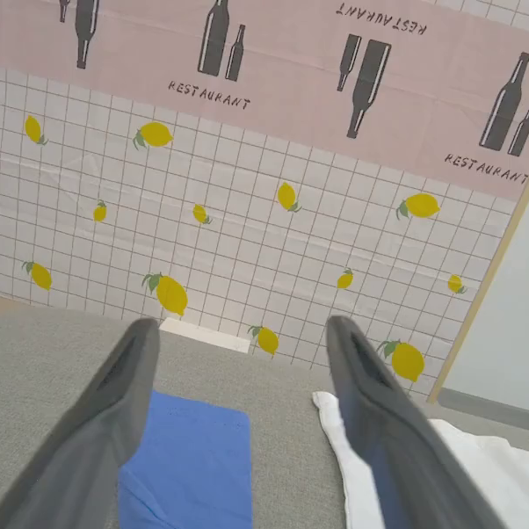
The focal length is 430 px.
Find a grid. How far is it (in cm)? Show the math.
Pixel: (259, 262)
Opposite edges: (191, 322), (240, 129)
Span in pixels = √((240 - 191)² + (322 - 129)²) = 199 px
True span ≈ 46.8 cm
Depth = focal length · true span / span in pixels = 430 · 46.8 / 199 = 101.1 cm
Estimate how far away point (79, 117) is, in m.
0.952
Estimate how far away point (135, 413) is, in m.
0.094
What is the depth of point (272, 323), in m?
1.060
